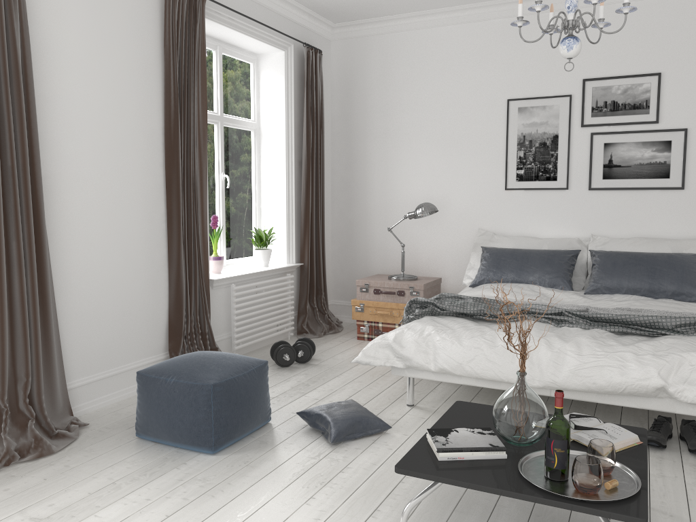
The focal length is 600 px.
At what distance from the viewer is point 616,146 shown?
507cm

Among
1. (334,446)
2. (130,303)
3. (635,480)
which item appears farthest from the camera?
(130,303)

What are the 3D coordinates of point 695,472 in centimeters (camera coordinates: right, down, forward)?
(162, 99, 281)

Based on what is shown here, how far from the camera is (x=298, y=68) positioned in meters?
5.61

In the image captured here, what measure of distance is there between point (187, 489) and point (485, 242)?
354 cm

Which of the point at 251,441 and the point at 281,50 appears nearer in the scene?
the point at 251,441

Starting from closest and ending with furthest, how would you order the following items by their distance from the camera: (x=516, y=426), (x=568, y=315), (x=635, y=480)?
1. (x=635, y=480)
2. (x=516, y=426)
3. (x=568, y=315)

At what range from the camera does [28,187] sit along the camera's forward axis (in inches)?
119

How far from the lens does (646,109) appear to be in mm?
4945

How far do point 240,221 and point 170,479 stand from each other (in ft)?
10.1

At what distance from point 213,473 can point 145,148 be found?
2.18 meters

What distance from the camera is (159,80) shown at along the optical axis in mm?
4029

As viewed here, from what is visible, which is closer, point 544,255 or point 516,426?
point 516,426

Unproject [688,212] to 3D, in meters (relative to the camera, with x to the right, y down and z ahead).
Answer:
(2.76, -0.39, 4.88)

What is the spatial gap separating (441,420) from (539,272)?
2.53 m

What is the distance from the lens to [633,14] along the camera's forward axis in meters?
4.93

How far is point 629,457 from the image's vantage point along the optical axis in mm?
2226

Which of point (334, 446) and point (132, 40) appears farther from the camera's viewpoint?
point (132, 40)

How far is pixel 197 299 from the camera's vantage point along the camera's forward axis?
4331mm

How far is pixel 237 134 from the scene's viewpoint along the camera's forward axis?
5.40 metres

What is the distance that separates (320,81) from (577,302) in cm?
313

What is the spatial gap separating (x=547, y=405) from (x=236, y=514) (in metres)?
2.14

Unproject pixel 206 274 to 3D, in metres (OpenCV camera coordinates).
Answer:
(-1.04, 0.10, 4.41)
